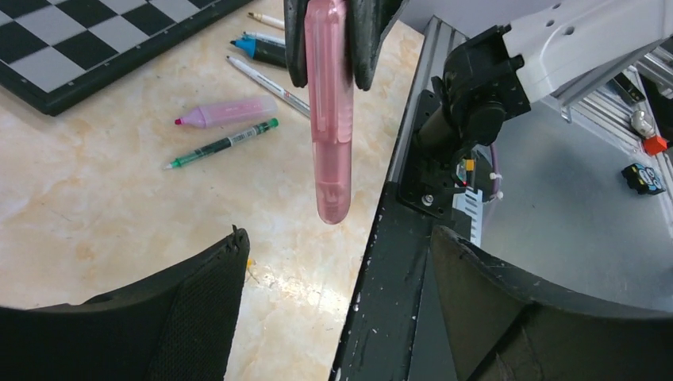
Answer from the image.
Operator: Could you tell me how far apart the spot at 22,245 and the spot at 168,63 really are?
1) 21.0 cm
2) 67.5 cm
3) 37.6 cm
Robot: 1
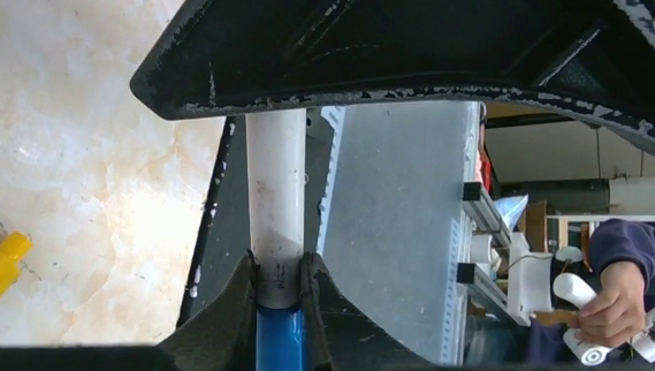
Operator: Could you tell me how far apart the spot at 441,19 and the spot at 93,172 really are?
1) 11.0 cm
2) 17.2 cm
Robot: 2
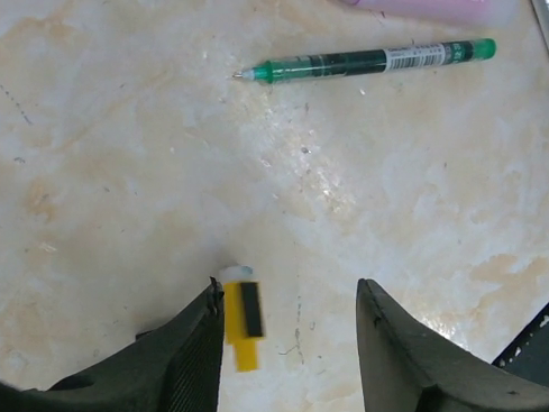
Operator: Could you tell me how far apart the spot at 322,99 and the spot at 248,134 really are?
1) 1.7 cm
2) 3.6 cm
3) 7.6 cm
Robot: 2
